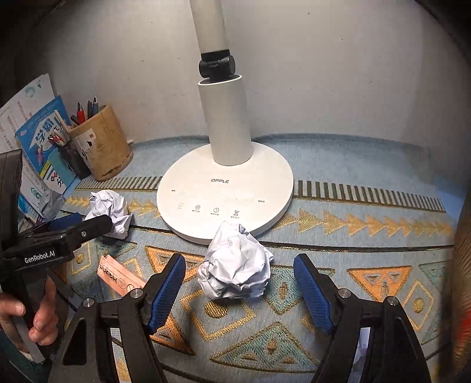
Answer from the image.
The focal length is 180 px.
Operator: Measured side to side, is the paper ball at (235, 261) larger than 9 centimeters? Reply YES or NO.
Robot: NO.
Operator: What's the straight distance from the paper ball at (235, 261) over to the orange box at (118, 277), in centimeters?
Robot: About 9.1 centimeters.
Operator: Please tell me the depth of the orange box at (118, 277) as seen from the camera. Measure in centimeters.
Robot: About 10.7 centimeters.
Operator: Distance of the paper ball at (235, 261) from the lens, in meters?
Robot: About 0.104 meters.
